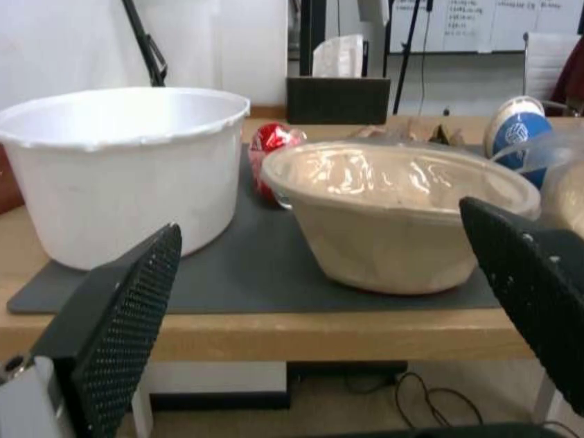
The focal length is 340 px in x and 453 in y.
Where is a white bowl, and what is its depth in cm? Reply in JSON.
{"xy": [377, 206], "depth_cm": 20.6}
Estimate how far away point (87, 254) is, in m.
0.265
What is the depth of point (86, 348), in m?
0.068
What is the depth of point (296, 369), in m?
1.152
